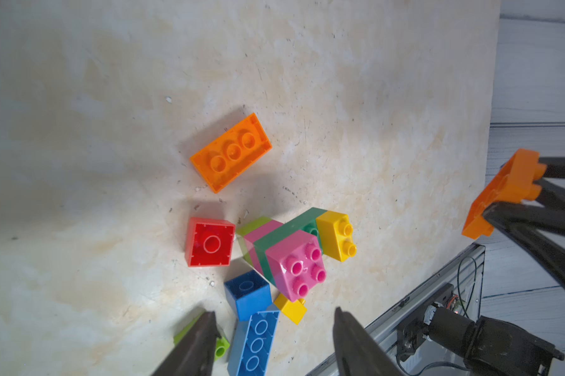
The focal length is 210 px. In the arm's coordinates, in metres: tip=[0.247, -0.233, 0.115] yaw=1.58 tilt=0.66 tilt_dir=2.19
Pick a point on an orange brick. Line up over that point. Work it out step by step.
Orange brick: pixel (232, 152)
Where the gripper would land: (215, 259)
Error right in the picture ~ 0.021 m
Error up in the picture ~ 0.077 m
Picture right, in the arm's axes = (cos(yaw), sin(yaw)) = (cos(1.58), sin(1.58)) = (-0.009, 1.000)
Picture up, in the arm's axes = (-sin(yaw), cos(yaw)) = (-1.000, -0.009)
Move = error right * picture right + error up * picture up = 0.021 * (-0.009, 1.000) + 0.077 * (-1.000, -0.009) = (-0.077, 0.020) m
New position = tip + move = (0.247, -0.233) + (-0.077, 0.020) = (0.170, -0.213) m
Distance to move = sqrt((-0.077)**2 + 0.020**2) = 0.080 m
Lined up to begin with (within 0.02 m)? 0.080 >= 0.02, so no
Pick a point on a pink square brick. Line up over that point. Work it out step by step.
Pink square brick: pixel (295, 256)
Where the gripper would land: (215, 259)
Error right in the picture ~ 0.035 m
Error up in the picture ~ 0.013 m
Picture right, in the arm's axes = (cos(yaw), sin(yaw)) = (cos(1.58), sin(1.58)) = (-0.009, 1.000)
Picture up, in the arm's axes = (-sin(yaw), cos(yaw)) = (-1.000, -0.009)
Move = error right * picture right + error up * picture up = 0.035 * (-0.009, 1.000) + 0.013 * (-1.000, -0.009) = (-0.013, 0.035) m
New position = tip + move = (0.247, -0.233) + (-0.013, 0.035) = (0.234, -0.198) m
Distance to move = sqrt((-0.013)**2 + 0.035**2) = 0.037 m
Lined up to begin with (within 0.02 m)? 0.037 >= 0.02, so no
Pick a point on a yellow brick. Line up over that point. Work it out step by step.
Yellow brick: pixel (335, 228)
Where the gripper would land: (215, 259)
Error right in the picture ~ 0.072 m
Error up in the picture ~ 0.023 m
Picture right, in the arm's axes = (cos(yaw), sin(yaw)) = (cos(1.58), sin(1.58)) = (-0.009, 1.000)
Picture up, in the arm's axes = (-sin(yaw), cos(yaw)) = (-1.000, -0.009)
Move = error right * picture right + error up * picture up = 0.072 * (-0.009, 1.000) + 0.023 * (-1.000, -0.009) = (-0.024, 0.072) m
New position = tip + move = (0.247, -0.233) + (-0.024, 0.072) = (0.223, -0.161) m
Distance to move = sqrt((-0.024)**2 + 0.072**2) = 0.076 m
Lined up to begin with (within 0.02 m)? 0.076 >= 0.02, so no
